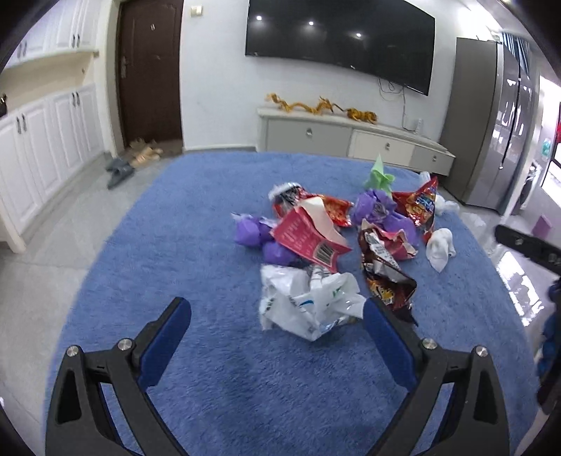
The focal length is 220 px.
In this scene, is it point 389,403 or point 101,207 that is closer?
point 389,403

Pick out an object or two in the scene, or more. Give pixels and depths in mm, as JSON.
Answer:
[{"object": "blue rug", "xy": [196, 218], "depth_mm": 260}, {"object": "green paper", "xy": [379, 175], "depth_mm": 283}, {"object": "red chip bag", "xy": [417, 203], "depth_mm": 254}, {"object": "dark snack wrapper", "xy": [386, 277], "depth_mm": 163}, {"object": "crumpled white plastic bag", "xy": [309, 298], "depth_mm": 142}, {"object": "grey TV cabinet", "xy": [351, 137], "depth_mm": 1329}]

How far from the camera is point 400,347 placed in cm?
6.6

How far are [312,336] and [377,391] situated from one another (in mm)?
71

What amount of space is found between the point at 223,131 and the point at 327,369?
1.696 m

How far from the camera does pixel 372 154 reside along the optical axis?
4.685 feet

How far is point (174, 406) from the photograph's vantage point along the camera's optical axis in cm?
10.2

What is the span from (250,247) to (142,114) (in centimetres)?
243.6

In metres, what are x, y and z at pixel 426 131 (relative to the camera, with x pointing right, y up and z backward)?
(1.460, 1.034, -1.551)

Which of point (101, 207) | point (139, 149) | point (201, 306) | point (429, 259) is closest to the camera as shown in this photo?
point (201, 306)

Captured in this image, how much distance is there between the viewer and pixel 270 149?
1.345 metres

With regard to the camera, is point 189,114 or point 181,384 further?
point 189,114

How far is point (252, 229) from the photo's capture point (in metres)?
0.204

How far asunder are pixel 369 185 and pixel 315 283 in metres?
0.239

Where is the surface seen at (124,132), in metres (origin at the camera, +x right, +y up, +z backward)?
(-1.744, 1.190, -1.783)

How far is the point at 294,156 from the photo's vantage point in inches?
16.68

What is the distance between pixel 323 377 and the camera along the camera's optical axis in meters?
0.130

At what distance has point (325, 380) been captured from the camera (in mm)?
128
